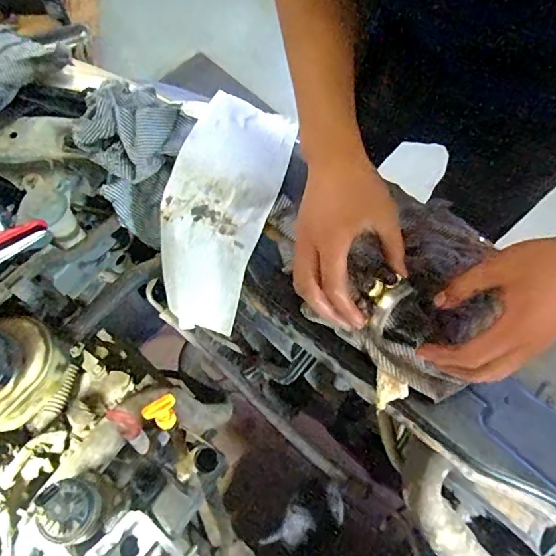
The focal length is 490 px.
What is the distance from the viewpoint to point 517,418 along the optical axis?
1.617 ft

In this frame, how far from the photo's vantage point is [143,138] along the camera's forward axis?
0.523 meters

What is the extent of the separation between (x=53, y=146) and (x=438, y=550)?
606mm

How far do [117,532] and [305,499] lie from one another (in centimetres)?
54.5

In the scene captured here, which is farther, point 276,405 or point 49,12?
point 49,12

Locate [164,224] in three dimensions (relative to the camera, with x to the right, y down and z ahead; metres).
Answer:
(-0.129, -0.062, 0.541)

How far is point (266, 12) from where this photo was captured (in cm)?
212.3

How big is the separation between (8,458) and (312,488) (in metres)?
0.559

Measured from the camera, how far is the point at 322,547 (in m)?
0.900

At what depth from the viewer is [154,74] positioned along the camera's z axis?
1933mm

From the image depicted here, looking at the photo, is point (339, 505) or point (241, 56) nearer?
point (339, 505)

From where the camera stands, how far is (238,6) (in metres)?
2.120

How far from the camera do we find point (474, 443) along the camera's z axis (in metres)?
0.466

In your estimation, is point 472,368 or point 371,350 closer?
point 472,368

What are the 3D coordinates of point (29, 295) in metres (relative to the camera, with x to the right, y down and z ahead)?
(-0.257, 0.017, 0.494)

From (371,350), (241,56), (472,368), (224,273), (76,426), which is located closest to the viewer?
(472,368)

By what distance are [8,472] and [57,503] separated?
0.187 m

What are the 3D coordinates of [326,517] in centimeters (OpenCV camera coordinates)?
(8.8, 44.2, 93.0)

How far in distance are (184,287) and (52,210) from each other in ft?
0.545

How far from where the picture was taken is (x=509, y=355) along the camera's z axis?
0.409 metres

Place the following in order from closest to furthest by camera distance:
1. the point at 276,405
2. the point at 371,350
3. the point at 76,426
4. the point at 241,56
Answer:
1. the point at 371,350
2. the point at 76,426
3. the point at 276,405
4. the point at 241,56

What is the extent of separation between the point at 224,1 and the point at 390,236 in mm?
2071

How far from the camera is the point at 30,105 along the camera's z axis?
562mm
